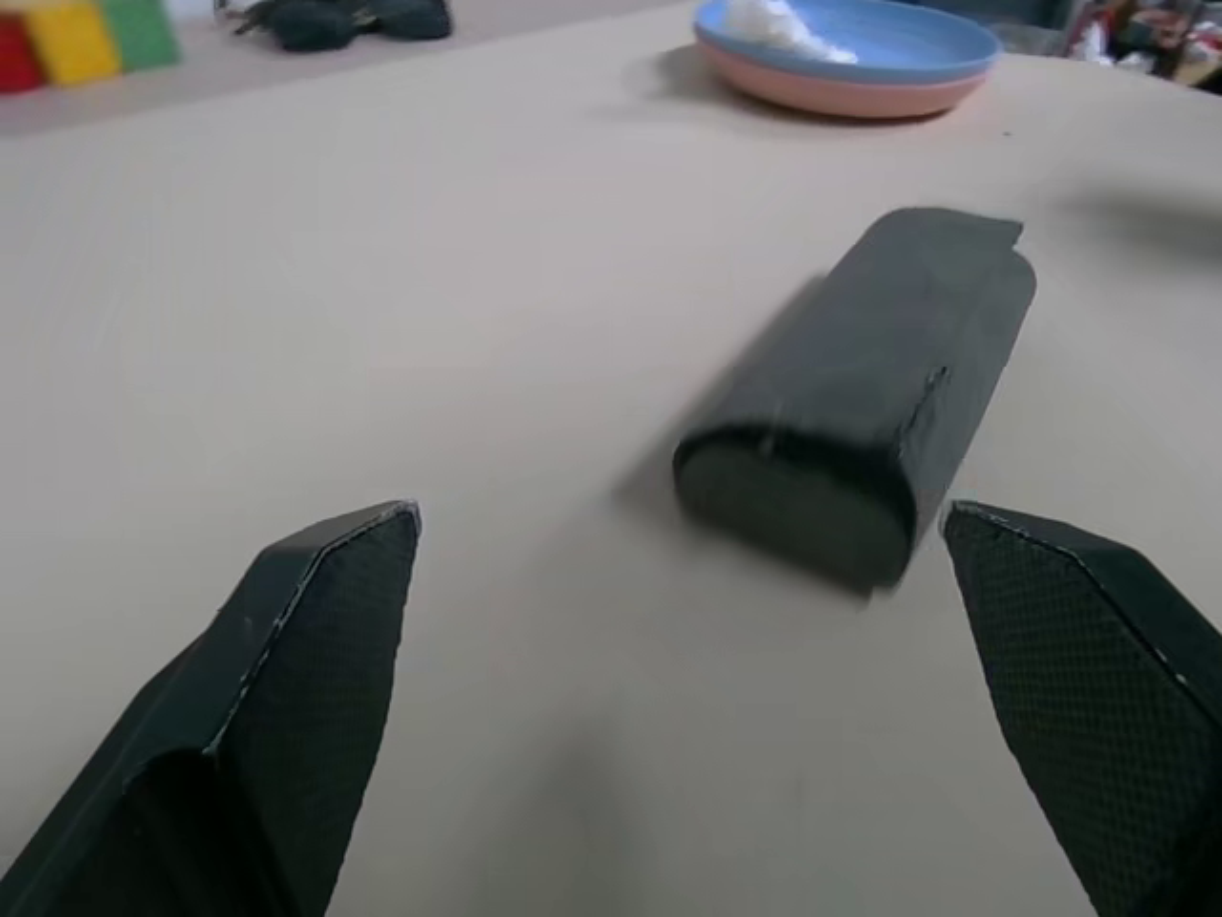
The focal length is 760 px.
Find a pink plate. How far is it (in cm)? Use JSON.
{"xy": [909, 104], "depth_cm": 42.5}
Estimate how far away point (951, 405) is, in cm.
18.7
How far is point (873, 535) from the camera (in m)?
0.169
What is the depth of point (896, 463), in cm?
15.8
